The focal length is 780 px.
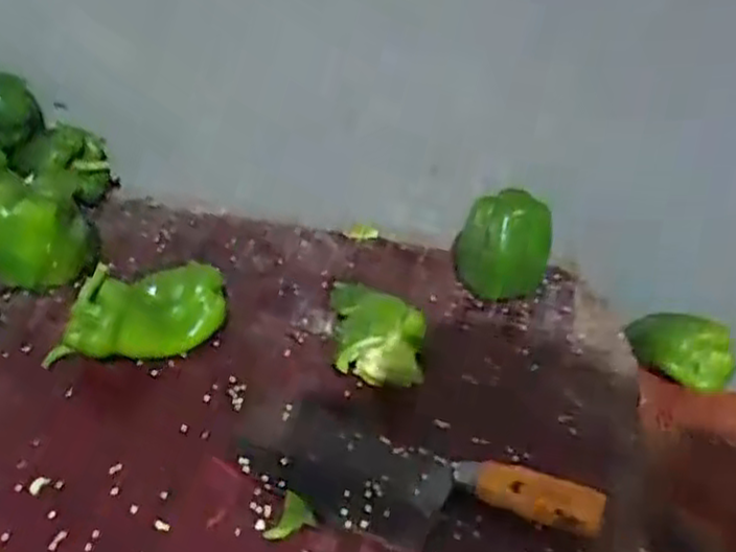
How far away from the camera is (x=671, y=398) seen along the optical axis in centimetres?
73.4

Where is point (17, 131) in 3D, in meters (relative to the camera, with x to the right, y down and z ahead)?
(-0.353, -0.145, 0.784)

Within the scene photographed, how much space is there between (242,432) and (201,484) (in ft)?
0.19

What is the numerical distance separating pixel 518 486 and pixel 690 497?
0.20 meters

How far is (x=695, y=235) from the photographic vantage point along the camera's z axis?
0.52 m

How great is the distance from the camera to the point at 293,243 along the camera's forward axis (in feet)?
2.58

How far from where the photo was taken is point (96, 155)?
2.679 ft

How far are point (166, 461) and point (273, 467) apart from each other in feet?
0.26

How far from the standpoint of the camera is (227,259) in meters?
0.76

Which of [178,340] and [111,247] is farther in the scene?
[111,247]

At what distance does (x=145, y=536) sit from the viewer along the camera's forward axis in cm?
50.5

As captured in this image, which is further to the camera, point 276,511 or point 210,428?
point 210,428

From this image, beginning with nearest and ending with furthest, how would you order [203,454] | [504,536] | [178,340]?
[504,536] → [203,454] → [178,340]

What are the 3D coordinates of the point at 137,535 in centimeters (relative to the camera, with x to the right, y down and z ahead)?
(-15.0, 16.9, 50.5)

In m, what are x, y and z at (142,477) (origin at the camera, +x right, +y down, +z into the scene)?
(-0.158, 0.141, 0.545)

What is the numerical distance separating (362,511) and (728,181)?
306 mm

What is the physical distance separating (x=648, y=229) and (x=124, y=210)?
0.54 meters

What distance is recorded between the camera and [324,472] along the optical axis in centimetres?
55.0

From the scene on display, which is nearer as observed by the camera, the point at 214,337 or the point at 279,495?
the point at 279,495

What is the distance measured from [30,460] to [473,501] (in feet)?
1.02

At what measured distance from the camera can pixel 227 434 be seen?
587 mm

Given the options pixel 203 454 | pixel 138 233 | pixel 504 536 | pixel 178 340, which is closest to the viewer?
pixel 504 536

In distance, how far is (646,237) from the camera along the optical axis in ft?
1.72
